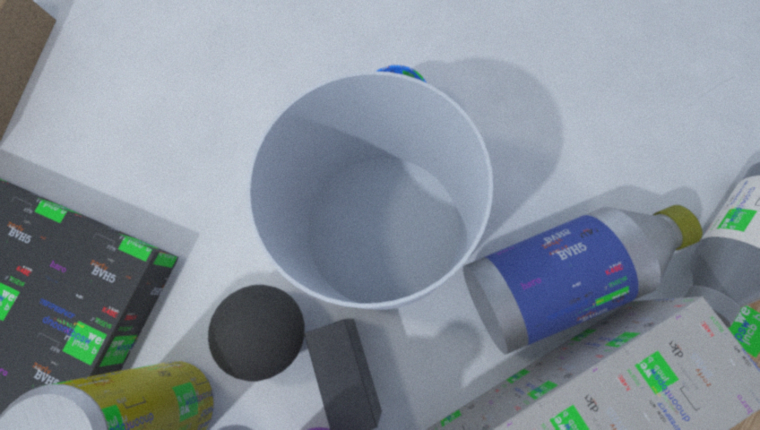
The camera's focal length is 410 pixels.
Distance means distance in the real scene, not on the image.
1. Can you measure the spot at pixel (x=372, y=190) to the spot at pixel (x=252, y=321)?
14 cm.
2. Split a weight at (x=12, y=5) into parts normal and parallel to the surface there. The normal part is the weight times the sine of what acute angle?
0°.
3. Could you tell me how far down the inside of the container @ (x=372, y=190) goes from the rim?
13 cm.
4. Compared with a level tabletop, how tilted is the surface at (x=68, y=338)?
0°.
